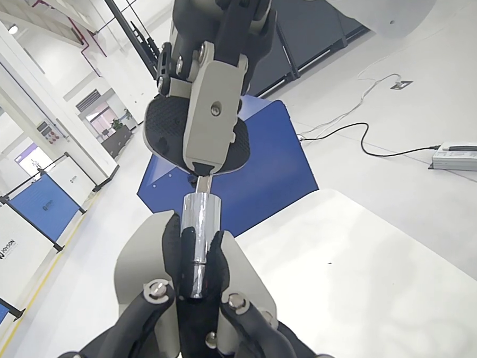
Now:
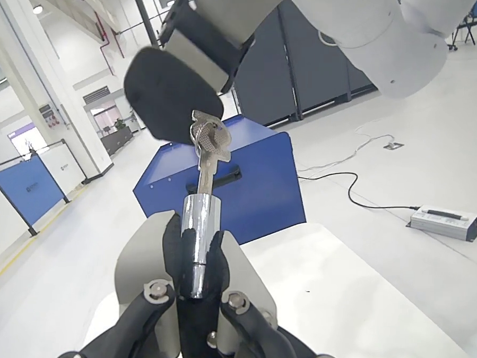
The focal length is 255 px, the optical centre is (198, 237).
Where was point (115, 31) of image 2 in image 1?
[92, 31]
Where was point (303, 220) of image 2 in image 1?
[315, 187]
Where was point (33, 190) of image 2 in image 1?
[50, 208]
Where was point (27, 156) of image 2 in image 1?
[37, 176]
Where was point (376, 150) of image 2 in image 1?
[384, 93]
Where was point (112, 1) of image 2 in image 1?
[82, 2]
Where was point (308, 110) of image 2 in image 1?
[304, 66]
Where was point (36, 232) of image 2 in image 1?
[61, 247]
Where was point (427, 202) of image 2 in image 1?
[447, 139]
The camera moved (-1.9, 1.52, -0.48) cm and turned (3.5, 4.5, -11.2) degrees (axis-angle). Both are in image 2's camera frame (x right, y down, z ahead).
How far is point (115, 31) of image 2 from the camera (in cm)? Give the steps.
Same point in image 1: (92, 31)
Lens distortion: too large to triangulate
Depth ≈ 601.8 cm
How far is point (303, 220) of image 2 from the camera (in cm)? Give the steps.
Same point in image 1: (315, 187)
Lens distortion: small
Corrected for the turn = (315, 187) rotated by (-3.5, -4.5, 11.2) degrees = (297, 225)
Shift in x = 297 - 303 = -6 px, too small to triangulate
Depth ≈ 69.7 cm
